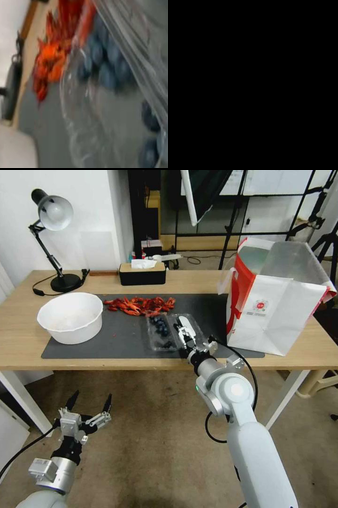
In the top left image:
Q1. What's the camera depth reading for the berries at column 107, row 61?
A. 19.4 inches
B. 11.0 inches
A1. B.

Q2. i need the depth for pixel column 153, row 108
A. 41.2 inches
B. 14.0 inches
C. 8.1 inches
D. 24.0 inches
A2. C.

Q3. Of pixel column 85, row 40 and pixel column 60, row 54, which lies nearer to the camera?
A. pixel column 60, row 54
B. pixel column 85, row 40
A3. B.

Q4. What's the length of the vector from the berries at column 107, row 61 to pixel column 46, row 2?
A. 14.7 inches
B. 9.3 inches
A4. A.

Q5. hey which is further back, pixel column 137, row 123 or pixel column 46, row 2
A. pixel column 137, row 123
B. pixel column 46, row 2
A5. B.

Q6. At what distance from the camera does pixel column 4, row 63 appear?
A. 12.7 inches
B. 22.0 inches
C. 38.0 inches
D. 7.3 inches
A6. C.

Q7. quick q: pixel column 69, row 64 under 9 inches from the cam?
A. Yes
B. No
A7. B.

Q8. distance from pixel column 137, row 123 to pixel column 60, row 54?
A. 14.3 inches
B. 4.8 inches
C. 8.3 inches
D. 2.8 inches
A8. C.

